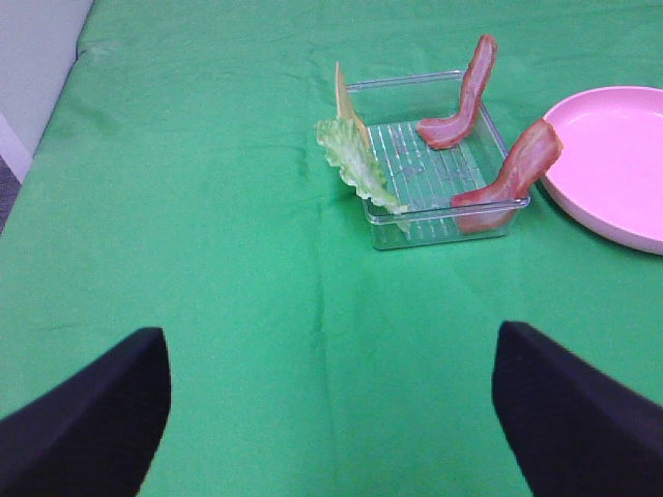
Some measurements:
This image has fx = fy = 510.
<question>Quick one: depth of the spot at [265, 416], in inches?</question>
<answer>14.1 in.</answer>
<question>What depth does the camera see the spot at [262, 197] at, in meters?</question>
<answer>0.497 m.</answer>
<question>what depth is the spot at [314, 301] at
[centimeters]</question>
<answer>41.7 cm.</answer>
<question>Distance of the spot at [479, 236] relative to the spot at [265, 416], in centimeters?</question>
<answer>23.3 cm.</answer>
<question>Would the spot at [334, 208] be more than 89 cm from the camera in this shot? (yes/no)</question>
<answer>No.</answer>
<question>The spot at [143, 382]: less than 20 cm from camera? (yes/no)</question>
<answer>Yes.</answer>
